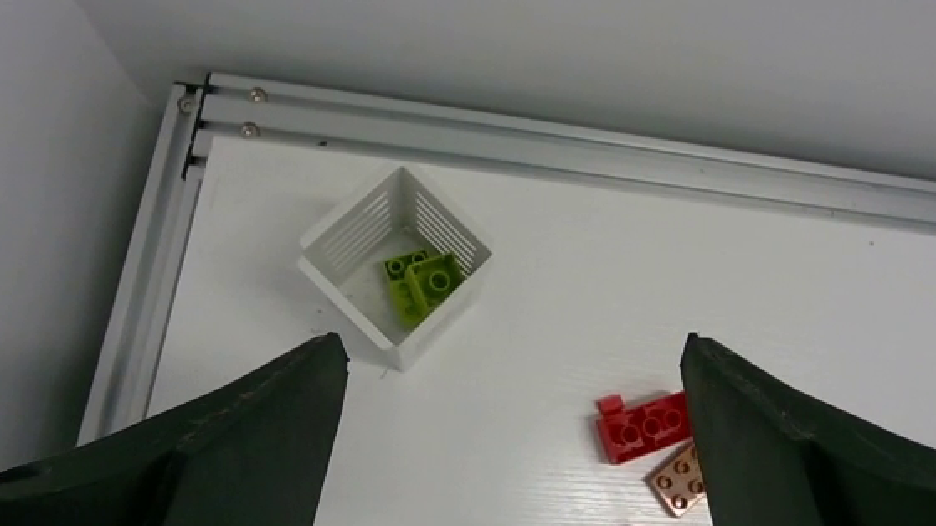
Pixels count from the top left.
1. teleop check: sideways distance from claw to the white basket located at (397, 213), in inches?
3.4in to the left.
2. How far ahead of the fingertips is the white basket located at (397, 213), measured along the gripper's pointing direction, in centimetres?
22.4cm.
